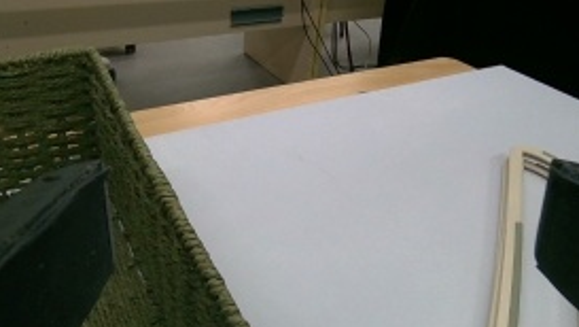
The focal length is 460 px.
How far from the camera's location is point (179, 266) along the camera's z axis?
0.205m

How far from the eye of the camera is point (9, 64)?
1.019ft

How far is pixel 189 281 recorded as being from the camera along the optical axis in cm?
19.3

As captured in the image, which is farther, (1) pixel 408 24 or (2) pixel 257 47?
(2) pixel 257 47

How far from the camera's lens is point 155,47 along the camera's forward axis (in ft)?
7.277

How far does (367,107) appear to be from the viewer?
565mm

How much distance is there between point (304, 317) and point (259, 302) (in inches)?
1.21

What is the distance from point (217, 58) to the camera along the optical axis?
2.183m

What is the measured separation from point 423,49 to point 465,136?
108.4cm

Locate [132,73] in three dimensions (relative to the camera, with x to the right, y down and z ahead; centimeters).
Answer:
(-68.2, -39.2, 196.9)

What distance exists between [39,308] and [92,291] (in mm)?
17

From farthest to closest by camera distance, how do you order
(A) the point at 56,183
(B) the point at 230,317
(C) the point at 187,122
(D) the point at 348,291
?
(C) the point at 187,122, (D) the point at 348,291, (B) the point at 230,317, (A) the point at 56,183

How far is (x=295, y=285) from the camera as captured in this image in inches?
12.67

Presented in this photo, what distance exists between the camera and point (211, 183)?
0.408m

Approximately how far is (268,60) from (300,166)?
171.1 centimetres

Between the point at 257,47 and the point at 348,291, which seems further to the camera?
the point at 257,47

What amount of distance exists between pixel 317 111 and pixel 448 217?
20.7cm

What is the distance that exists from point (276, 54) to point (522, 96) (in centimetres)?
147.6

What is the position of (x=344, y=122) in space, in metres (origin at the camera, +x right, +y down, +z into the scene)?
(0.062, -0.047, 0.526)

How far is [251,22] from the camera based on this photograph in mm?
1613

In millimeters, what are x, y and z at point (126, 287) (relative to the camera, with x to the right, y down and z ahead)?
(-107, 81, 300)

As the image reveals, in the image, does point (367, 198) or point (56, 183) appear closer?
point (56, 183)

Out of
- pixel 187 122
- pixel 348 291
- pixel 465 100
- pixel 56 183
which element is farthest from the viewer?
pixel 465 100
